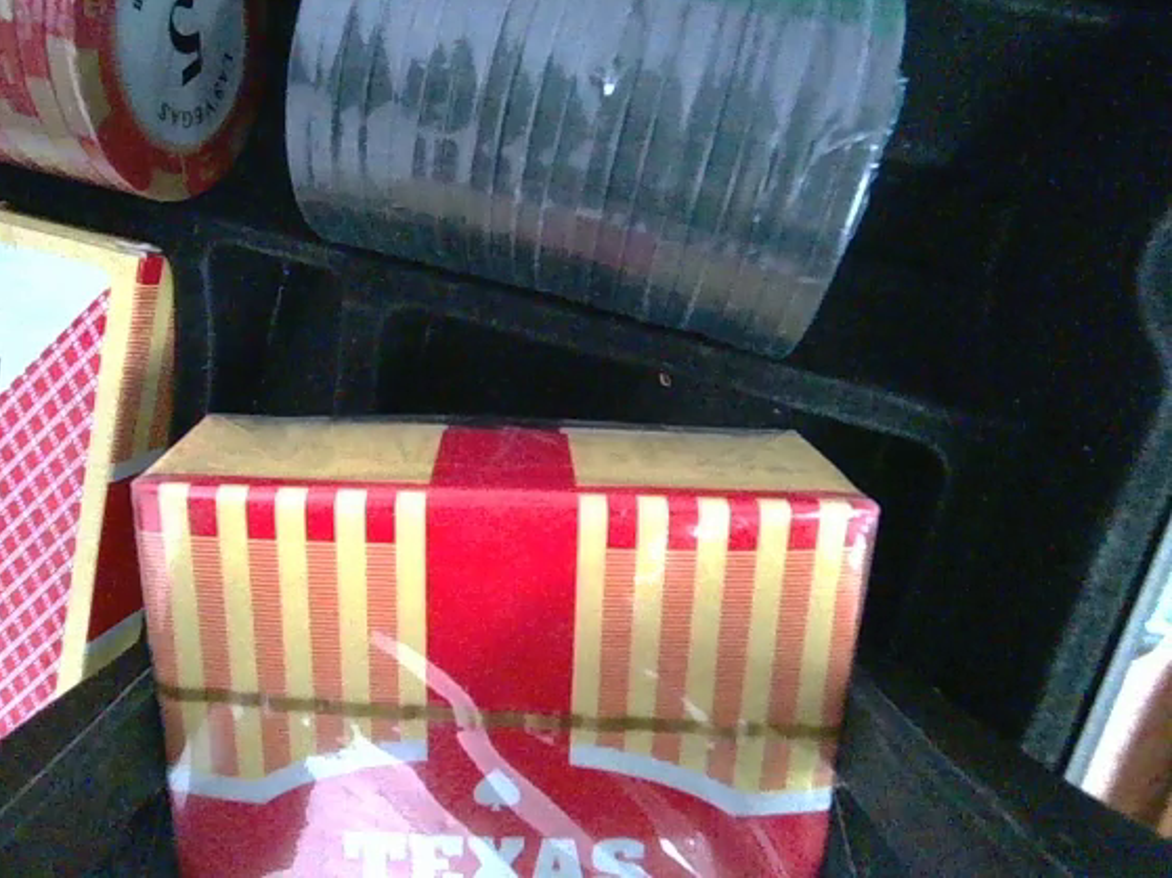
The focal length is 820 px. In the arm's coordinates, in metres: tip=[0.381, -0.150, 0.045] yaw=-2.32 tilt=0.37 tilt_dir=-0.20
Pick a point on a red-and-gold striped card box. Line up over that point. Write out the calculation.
Red-and-gold striped card box: at (502, 667)
Going straight down, the gripper lands at: (499, 674)
Error right in the image ≈ 0.004 m
Error up in the image ≈ 0.012 m
Image right, in the arm's axes = (cos(yaw), sin(yaw)) = (cos(-2.32), sin(-2.32)) = (-0.681, -0.732)
Image up, in the arm's axes = (-sin(yaw), cos(yaw)) = (0.732, -0.681)
Move = error right × image right + error up × image up = 0.004 × (-0.681, -0.732) + 0.012 × (0.732, -0.681) = (0.006, -0.011) m
Target = tip + move = (0.381, -0.150) + (0.006, -0.011) = (0.387, -0.161) m
Distance to move = √(0.006² + (-0.011)²) = 0.013 m
Already lined up (within 0.02 m)? 0.013 < 0.02, so yes
